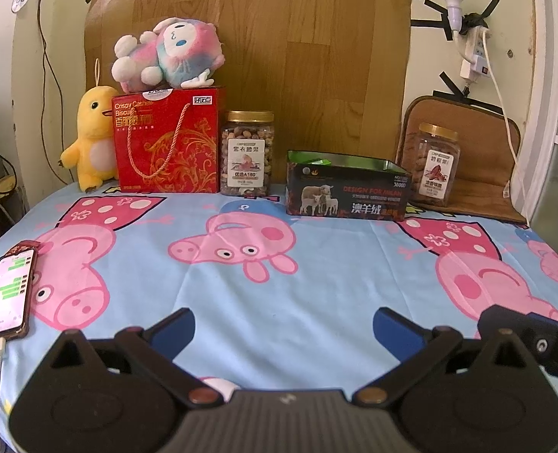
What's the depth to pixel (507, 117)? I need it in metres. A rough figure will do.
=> approx. 0.53 metres
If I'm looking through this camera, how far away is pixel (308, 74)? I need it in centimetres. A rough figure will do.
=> approx. 53 centimetres
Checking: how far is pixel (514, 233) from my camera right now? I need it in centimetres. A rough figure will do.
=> approx. 45 centimetres
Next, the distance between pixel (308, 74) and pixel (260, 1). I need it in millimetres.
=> approx. 199 millimetres
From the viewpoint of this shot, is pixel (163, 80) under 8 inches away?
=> no
